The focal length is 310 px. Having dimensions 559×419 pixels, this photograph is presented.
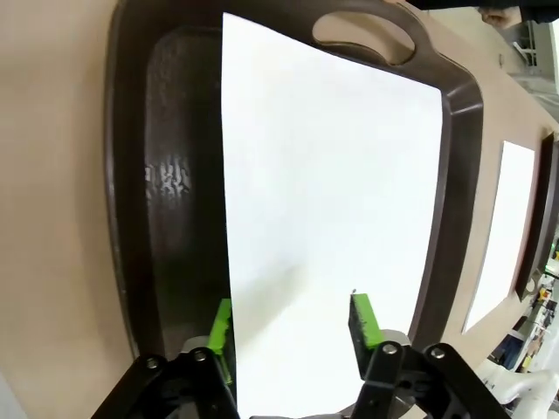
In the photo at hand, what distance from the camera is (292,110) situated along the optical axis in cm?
16.5

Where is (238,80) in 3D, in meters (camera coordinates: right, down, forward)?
(-0.023, -0.071, 0.143)

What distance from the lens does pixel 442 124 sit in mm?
246

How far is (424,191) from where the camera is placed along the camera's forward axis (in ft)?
0.823

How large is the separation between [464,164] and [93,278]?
0.985 feet

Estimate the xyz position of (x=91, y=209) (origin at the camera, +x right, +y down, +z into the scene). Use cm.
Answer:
(-8.7, -0.6, 12.4)

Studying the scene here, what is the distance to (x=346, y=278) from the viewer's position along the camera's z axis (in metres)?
0.221

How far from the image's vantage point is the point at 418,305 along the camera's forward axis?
298mm

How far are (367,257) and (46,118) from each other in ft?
0.716

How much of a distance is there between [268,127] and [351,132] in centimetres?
6.1

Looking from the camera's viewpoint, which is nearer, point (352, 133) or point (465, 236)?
point (352, 133)

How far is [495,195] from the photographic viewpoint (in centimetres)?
36.6

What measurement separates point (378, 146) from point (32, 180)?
0.675 ft

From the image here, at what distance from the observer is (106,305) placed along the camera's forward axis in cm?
13.8

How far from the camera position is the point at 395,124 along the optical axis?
0.212 metres

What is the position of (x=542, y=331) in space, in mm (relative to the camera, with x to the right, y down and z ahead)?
(2167, 899, 1885)

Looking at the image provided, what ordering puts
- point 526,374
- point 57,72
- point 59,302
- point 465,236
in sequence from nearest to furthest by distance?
point 57,72 → point 59,302 → point 465,236 → point 526,374

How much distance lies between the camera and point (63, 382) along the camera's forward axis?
12.9 centimetres

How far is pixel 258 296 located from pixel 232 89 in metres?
0.114

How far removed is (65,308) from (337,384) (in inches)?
9.07

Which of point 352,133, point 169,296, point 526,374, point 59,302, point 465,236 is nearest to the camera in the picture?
point 59,302

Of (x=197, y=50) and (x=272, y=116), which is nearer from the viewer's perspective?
(x=197, y=50)

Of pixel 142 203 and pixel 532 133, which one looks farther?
pixel 532 133
